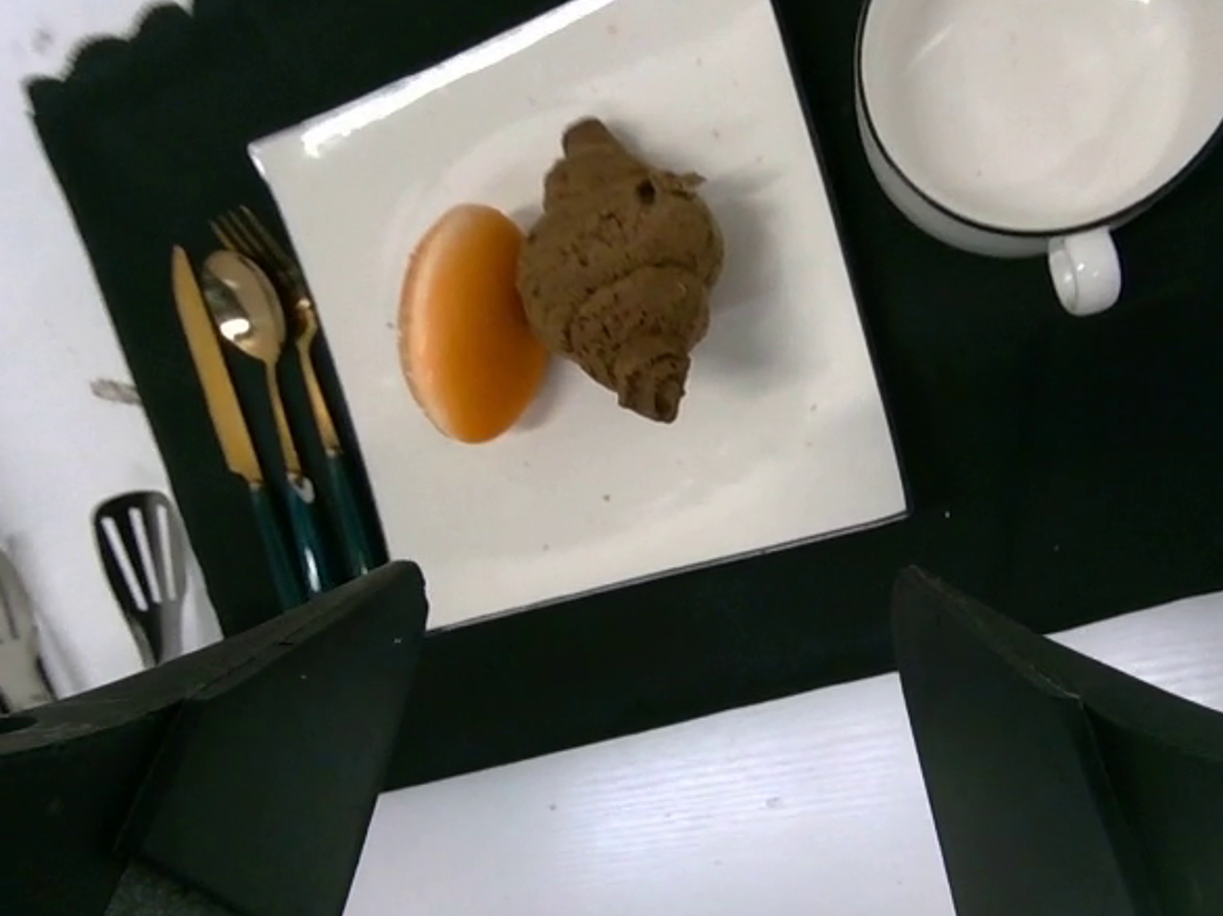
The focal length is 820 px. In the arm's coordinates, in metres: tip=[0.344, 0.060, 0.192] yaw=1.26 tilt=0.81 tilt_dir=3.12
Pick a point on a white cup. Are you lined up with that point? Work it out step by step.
White cup: pixel (1054, 88)
Spot straight below the gripper: (795, 491)
Offset right in the picture: about 0.082 m
Offset up in the picture: about 0.134 m
Picture right, in the arm's axes = (cos(yaw), sin(yaw)) = (cos(1.26), sin(1.26)) = (0.306, 0.952)
Picture up, in the arm's axes = (-sin(yaw), cos(yaw)) = (-0.952, 0.306)
Move = offset right * picture right + offset up * picture up = 0.082 * (0.306, 0.952) + 0.134 * (-0.952, 0.306) = (-0.102, 0.119) m
Goal = tip + move = (0.344, 0.060) + (-0.102, 0.119) = (0.242, 0.179) m
Distance to move = sqrt((-0.102)^2 + 0.119^2) = 0.157 m
Lined up (within 0.02 m)? 0.157 >= 0.02, so no
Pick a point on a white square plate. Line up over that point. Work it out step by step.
White square plate: pixel (775, 464)
Spot straight below the gripper: (795, 491)
Offset right in the picture: about -0.007 m
Offset up in the picture: about 0.010 m
Picture right, in the arm's axes = (cos(yaw), sin(yaw)) = (cos(1.26), sin(1.26)) = (0.306, 0.952)
Picture up, in the arm's axes = (-sin(yaw), cos(yaw)) = (-0.952, 0.306)
Move = offset right * picture right + offset up * picture up = -0.007 * (0.306, 0.952) + 0.010 * (-0.952, 0.306) = (-0.012, -0.004) m
Goal = tip + move = (0.344, 0.060) + (-0.012, -0.004) = (0.332, 0.056) m
Distance to move = sqrt((-0.012)^2 + (-0.004)^2) = 0.013 m
Lined up before moving (within 0.02 m)? 0.013 < 0.02, so yes
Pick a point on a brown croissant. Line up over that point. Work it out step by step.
Brown croissant: pixel (620, 263)
Spot straight below the gripper: (795, 491)
Offset right in the picture: about -0.047 m
Offset up in the picture: about 0.075 m
Picture right, in the arm's axes = (cos(yaw), sin(yaw)) = (cos(1.26), sin(1.26)) = (0.306, 0.952)
Picture up, in the arm's axes = (-sin(yaw), cos(yaw)) = (-0.952, 0.306)
Move = offset right * picture right + offset up * picture up = -0.047 * (0.306, 0.952) + 0.075 * (-0.952, 0.306) = (-0.086, -0.022) m
Goal = tip + move = (0.344, 0.060) + (-0.086, -0.022) = (0.258, 0.038) m
Distance to move = sqrt((-0.086)^2 + (-0.022)^2) = 0.089 m
Lined up before moving (within 0.02 m)? 0.089 >= 0.02, so no
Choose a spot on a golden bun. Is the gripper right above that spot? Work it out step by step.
Golden bun: pixel (472, 322)
Spot straight below the gripper: (795, 491)
Offset right in the picture: about -0.107 m
Offset up in the picture: about 0.060 m
Picture right, in the arm's axes = (cos(yaw), sin(yaw)) = (cos(1.26), sin(1.26)) = (0.306, 0.952)
Picture up, in the arm's axes = (-sin(yaw), cos(yaw)) = (-0.952, 0.306)
Move = offset right * picture right + offset up * picture up = -0.107 * (0.306, 0.952) + 0.060 * (-0.952, 0.306) = (-0.090, -0.084) m
Goal = tip + move = (0.344, 0.060) + (-0.090, -0.084) = (0.254, -0.024) m
Distance to move = sqrt((-0.090)^2 + (-0.084)^2) = 0.123 m
Lined up (within 0.02 m)? 0.123 >= 0.02, so no
